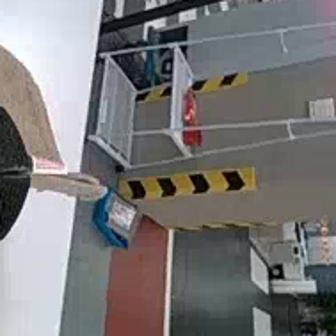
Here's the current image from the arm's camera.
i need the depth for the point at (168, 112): 2.37 m.
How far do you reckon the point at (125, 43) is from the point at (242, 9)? 0.79 m.
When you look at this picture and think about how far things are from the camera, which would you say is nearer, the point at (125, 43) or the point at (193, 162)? The point at (193, 162).
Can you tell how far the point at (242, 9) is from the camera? 2.50 m.
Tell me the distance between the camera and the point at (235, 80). 2.29 m.
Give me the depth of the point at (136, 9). 2.84 m.
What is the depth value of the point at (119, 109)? 2.26 m.
